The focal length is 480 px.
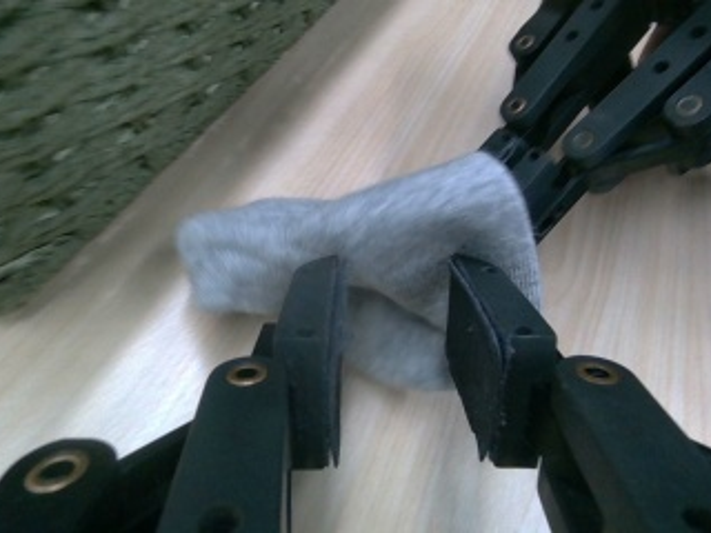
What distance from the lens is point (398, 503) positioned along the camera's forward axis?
0.116 m

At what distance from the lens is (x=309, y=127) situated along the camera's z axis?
17.8 centimetres

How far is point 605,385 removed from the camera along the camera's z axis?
6.4 centimetres

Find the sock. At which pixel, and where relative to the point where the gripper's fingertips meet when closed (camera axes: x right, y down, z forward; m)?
(378,234), offset (-0.004, -0.012, -0.023)

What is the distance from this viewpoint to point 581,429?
59mm

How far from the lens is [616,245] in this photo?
7.17 inches

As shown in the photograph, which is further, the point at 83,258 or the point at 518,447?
the point at 83,258

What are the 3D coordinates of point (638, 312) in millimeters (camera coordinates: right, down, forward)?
(98, 16, 166)

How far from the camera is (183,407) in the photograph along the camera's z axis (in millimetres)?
116

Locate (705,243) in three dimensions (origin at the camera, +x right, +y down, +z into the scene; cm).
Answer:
(14.1, -0.9, 19.5)

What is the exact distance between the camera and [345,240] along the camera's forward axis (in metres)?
0.092

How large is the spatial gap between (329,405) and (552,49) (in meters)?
0.119

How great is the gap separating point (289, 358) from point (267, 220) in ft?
0.138

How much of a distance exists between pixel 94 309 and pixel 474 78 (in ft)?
0.601

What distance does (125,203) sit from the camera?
139mm

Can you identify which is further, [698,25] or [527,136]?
[527,136]

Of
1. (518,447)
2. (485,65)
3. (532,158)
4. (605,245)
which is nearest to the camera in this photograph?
(518,447)

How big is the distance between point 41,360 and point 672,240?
0.713 ft
